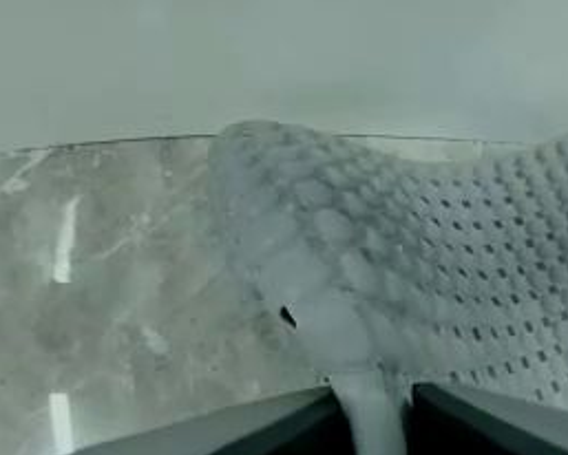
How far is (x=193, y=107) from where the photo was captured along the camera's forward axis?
0.352m

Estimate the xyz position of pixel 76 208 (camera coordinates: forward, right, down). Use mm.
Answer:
(349, -221, -19)

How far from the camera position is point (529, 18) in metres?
0.245

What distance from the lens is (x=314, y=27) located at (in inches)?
10.96

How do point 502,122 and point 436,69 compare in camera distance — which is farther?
point 502,122

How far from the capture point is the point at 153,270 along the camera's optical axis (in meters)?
0.330

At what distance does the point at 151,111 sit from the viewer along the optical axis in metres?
0.351

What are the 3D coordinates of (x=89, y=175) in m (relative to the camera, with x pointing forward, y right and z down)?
(0.363, -0.215, -0.055)

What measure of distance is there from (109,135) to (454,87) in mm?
399

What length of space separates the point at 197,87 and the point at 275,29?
3.89 inches

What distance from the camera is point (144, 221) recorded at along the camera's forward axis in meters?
0.347

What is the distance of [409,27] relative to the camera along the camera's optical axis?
273 millimetres

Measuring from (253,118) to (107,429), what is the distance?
341 mm

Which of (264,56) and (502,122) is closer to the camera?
(264,56)

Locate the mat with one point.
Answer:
(562, 274)

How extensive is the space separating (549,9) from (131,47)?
40.9 cm

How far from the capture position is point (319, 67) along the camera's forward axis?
0.317 m

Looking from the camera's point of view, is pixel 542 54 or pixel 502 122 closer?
pixel 542 54
